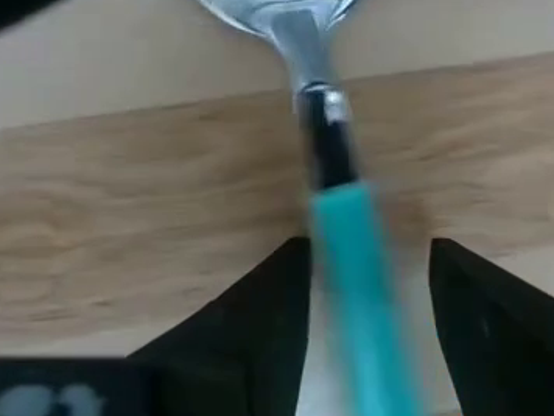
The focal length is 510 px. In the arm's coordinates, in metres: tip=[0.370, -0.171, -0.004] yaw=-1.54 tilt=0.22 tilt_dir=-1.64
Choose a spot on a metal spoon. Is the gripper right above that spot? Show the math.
Metal spoon: at (322, 156)
Going straight down, the gripper lands at: (373, 262)
Gap right in the picture ≈ -0.011 m
Gap up in the picture ≈ 0.025 m
Picture right, in the arm's axes = (cos(yaw), sin(yaw)) = (cos(-1.54), sin(-1.54)) = (0.031, -1.000)
Picture up, in the arm's axes = (-sin(yaw), cos(yaw)) = (1.000, 0.031)
Move = gap right × picture right + gap up × picture up = -0.011 × (0.031, -1.000) + 0.025 × (1.000, 0.031) = (0.025, 0.012) m
New position = tip + move = (0.370, -0.171) + (0.025, 0.012) = (0.395, -0.159) m
Distance to move = √(0.025² + 0.012²) = 0.028 m
Lined up (within 0.02 m)? 0.028 ≥ 0.02, so no
